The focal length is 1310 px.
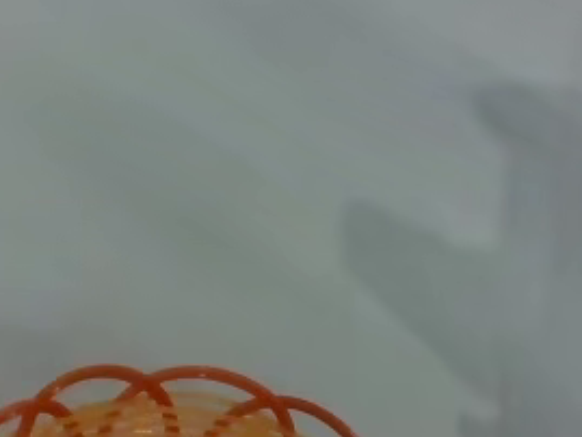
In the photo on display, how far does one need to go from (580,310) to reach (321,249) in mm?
118

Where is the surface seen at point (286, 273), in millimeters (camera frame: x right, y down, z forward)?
(-1, 20, 470)

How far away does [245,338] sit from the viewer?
43.8 cm

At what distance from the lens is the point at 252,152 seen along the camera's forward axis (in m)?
0.512

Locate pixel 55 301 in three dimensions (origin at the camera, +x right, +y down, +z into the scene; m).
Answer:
(-0.074, 0.026, 0.408)

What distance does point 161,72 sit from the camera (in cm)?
52.1

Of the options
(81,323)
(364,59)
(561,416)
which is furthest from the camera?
(364,59)

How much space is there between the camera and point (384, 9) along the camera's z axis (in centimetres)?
64.1

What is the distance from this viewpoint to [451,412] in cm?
46.0

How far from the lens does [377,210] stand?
0.523 metres

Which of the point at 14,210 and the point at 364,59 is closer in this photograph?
the point at 14,210

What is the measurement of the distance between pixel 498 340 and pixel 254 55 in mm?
159

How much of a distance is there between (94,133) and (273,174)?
74 millimetres

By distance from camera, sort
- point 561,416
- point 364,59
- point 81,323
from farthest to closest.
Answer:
point 364,59, point 561,416, point 81,323

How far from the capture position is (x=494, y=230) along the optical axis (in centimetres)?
55.1

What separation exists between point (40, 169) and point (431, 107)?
0.698 ft

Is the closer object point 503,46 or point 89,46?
point 89,46

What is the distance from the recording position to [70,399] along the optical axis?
1.240 feet

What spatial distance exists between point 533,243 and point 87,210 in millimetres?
203

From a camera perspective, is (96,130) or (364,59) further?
(364,59)

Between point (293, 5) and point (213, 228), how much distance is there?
0.562ft

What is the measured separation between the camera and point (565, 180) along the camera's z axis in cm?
60.6

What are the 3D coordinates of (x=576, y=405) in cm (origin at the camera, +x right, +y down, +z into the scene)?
(10.4, 6.9, 49.6)
